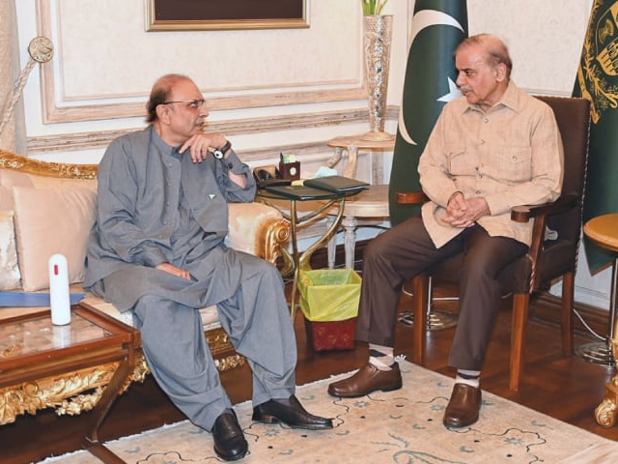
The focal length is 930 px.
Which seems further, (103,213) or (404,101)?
(404,101)

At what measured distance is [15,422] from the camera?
10.7 feet

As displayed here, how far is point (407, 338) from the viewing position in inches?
163

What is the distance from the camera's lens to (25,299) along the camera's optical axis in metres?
3.06

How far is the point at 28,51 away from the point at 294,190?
124cm

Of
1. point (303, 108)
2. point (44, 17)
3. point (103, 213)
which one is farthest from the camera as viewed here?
point (303, 108)

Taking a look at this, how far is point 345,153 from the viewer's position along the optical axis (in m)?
4.93

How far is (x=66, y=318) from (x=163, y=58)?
1.85 meters

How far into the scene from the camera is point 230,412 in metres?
3.07

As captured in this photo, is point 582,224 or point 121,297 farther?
point 582,224

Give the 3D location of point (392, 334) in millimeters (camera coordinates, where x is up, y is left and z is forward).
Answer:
(-393, -319, 3536)

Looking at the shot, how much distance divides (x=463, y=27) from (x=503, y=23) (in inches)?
16.8

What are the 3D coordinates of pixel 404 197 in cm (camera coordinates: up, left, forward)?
(14, -38, 367)

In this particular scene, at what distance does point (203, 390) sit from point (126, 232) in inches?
24.6

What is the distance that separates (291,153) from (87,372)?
6.93ft

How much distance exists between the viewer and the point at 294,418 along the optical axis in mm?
3178

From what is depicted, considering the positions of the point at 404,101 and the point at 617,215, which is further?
the point at 404,101

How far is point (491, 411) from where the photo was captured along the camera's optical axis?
3348mm

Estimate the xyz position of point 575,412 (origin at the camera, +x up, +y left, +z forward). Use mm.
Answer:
(-653, -965, 3350)

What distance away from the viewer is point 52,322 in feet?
9.17

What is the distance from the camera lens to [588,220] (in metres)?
3.74

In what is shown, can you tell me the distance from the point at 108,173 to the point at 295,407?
3.45ft

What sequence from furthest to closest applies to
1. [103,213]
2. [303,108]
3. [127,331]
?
[303,108], [103,213], [127,331]
